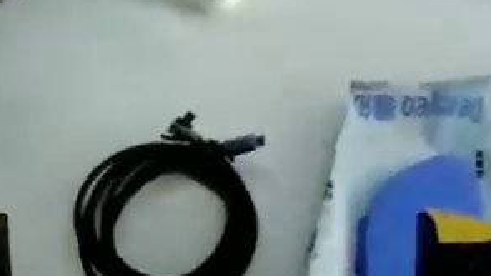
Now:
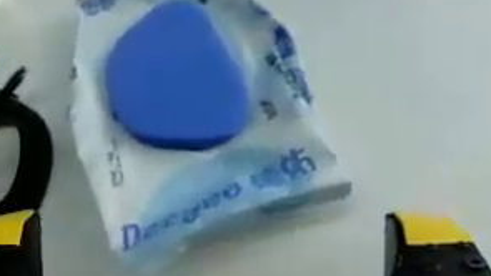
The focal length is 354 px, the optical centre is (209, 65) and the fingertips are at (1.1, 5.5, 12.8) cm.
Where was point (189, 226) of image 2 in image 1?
out of view
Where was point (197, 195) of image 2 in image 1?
out of view
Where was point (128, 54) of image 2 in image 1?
[396, 200]
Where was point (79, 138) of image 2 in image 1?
out of view
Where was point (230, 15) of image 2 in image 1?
out of view
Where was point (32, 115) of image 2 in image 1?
[244, 195]
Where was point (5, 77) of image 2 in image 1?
[232, 133]
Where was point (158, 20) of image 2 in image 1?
[437, 175]
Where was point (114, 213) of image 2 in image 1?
out of view
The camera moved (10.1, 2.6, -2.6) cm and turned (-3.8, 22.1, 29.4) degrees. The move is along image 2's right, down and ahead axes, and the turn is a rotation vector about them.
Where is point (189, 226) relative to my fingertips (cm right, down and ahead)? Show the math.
In image 1: out of view, so can't triangulate
Depth by eye ≈ 12.3 cm
Right of the camera ≈ -0.7 cm
Down from the camera ≈ 6.1 cm
Offset = (right, down, depth) - fingertips = (-0.7, 6.1, 12.3) - (1.1, 5.5, 12.8) = (-1.8, 0.6, -0.5) cm
Between the fingers? yes
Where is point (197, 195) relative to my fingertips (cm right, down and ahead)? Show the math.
In image 1: out of view, so can't triangulate
Depth by eye ≈ 14.4 cm
Right of the camera ≈ -0.5 cm
Down from the camera ≈ 5.6 cm
Offset = (right, down, depth) - fingertips = (-0.5, 5.6, 14.4) - (1.1, 5.5, 12.8) = (-1.6, 0.1, 1.6) cm
Between the fingers? no
